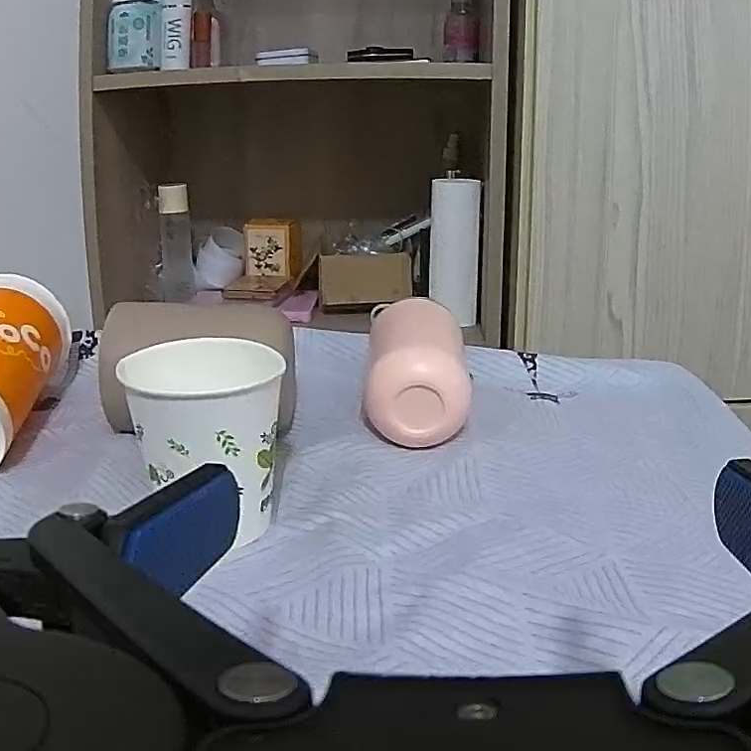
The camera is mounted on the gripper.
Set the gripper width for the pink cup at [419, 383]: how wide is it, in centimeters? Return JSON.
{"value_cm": 5.4}

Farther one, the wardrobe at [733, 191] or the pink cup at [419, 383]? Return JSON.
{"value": "wardrobe"}

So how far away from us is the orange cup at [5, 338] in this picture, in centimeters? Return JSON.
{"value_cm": 36.1}

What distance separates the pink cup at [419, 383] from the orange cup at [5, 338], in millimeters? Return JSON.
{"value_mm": 240}

